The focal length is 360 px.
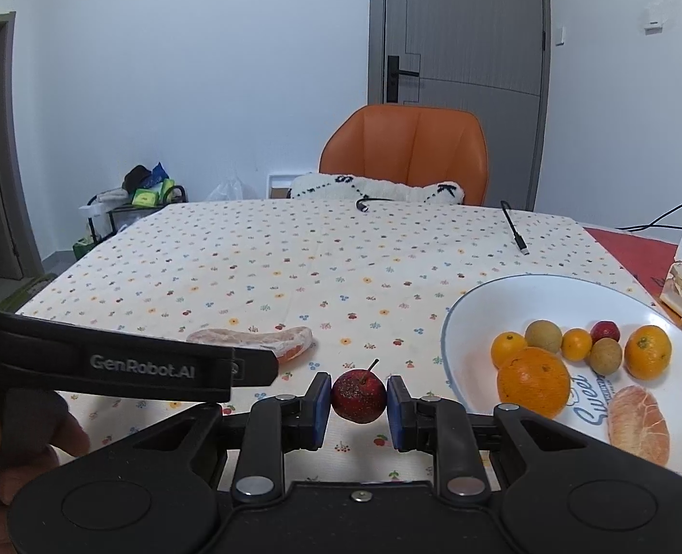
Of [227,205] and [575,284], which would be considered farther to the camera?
[227,205]

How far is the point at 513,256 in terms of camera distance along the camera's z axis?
1.257 feet

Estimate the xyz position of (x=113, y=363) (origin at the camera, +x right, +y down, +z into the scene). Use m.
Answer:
(-0.068, 0.025, 0.090)

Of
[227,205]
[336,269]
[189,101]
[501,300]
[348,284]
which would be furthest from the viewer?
[189,101]

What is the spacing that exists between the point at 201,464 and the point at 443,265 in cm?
33.0

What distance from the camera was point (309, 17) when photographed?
55.51 inches

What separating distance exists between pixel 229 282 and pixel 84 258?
259 millimetres

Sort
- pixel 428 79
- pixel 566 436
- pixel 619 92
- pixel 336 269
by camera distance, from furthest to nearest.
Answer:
pixel 428 79 → pixel 619 92 → pixel 336 269 → pixel 566 436

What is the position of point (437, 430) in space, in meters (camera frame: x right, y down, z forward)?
(0.023, 0.036, 0.078)

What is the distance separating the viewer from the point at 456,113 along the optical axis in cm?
89.3

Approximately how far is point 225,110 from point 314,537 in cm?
195.1

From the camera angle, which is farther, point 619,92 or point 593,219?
point 593,219

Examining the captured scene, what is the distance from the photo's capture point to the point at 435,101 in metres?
1.540

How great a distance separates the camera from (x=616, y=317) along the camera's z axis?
222 mm

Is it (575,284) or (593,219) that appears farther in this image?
(593,219)

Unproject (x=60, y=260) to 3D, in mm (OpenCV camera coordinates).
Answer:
(-2174, -163, 2161)

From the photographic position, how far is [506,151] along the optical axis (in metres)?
1.599

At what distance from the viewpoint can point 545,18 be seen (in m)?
1.218

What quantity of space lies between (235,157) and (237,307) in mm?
1689

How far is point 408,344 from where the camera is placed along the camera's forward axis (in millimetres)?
249

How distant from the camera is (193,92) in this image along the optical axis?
1.622 m

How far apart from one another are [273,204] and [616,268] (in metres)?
0.505

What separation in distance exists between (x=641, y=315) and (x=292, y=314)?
0.284 m
